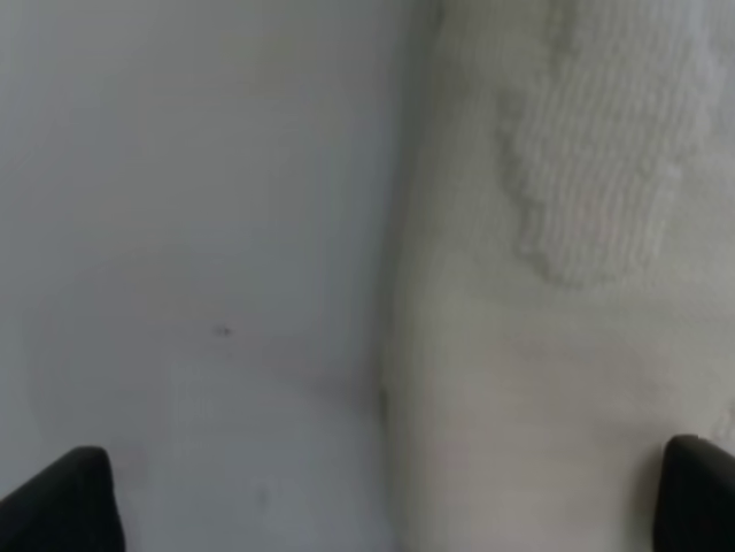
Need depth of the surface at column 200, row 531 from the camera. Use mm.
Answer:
145 mm
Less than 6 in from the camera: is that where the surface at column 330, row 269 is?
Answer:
yep
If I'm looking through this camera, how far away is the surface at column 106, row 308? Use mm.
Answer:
132 mm
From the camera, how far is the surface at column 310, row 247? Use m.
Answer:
0.125 m
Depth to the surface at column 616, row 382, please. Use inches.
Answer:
4.4 in
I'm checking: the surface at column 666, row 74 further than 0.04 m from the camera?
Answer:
yep
